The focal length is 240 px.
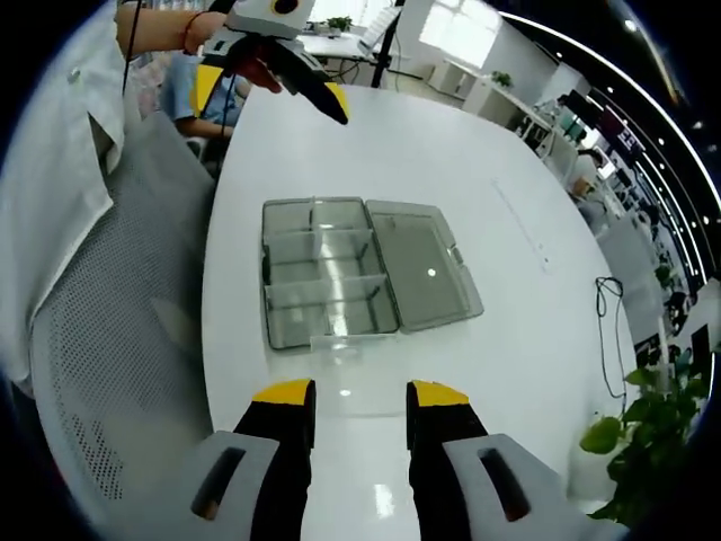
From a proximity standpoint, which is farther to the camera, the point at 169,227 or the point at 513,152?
the point at 513,152

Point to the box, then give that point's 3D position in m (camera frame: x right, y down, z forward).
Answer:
(321,272), at (-0.045, -0.004, 0.270)

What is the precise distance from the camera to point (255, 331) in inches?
8.72

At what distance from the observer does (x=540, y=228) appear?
455 mm

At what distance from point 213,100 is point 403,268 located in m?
1.033

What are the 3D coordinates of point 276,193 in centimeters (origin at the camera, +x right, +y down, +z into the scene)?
(-12.1, -11.8, 31.2)

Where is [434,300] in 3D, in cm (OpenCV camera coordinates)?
(8.2, 2.8, 25.8)

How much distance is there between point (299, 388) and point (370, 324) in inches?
6.38

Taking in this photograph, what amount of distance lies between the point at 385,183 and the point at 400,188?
26 millimetres

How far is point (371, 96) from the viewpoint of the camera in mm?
587

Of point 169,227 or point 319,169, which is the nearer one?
point 169,227

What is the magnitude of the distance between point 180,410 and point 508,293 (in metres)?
0.449

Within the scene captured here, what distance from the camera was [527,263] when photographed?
373 millimetres

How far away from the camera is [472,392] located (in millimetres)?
238

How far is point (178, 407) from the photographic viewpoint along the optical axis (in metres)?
0.147

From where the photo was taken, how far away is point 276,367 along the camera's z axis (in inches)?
8.27

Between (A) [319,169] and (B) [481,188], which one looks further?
(B) [481,188]

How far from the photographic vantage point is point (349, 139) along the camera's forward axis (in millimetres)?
422
